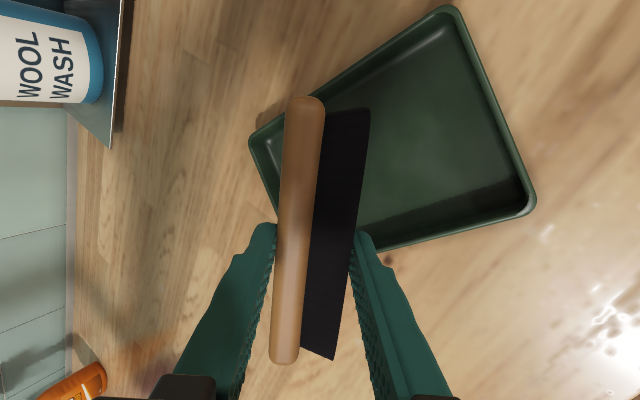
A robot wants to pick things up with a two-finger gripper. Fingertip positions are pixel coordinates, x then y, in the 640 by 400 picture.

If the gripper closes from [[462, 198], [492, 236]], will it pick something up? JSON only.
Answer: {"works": true}

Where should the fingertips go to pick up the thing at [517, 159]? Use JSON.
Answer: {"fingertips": [[470, 117], [523, 93]]}

